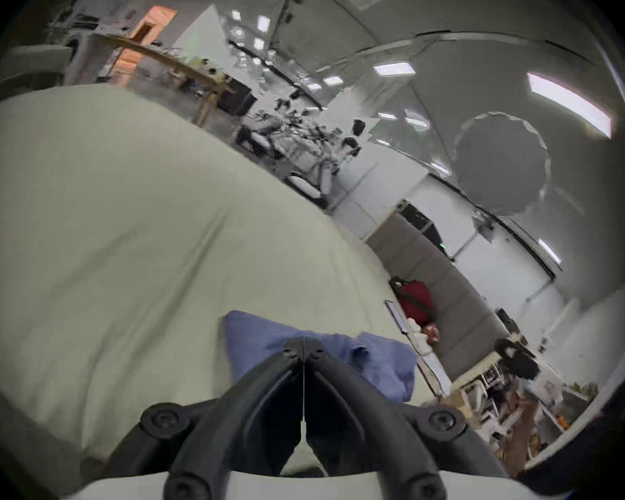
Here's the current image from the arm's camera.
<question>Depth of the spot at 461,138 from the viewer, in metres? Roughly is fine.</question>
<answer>Roughly 1.16 metres from the viewpoint.</answer>
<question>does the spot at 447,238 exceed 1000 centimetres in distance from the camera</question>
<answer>No</answer>
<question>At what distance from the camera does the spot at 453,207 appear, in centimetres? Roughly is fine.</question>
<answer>The spot at 453,207 sits about 613 centimetres away.</answer>
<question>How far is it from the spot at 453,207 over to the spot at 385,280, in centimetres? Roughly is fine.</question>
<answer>Around 726 centimetres, point to point.</answer>
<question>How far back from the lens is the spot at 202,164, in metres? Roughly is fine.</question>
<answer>Close to 0.51 metres.</answer>
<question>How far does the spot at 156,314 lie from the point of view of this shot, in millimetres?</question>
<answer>The camera is 158 millimetres from the spot at 156,314.</answer>
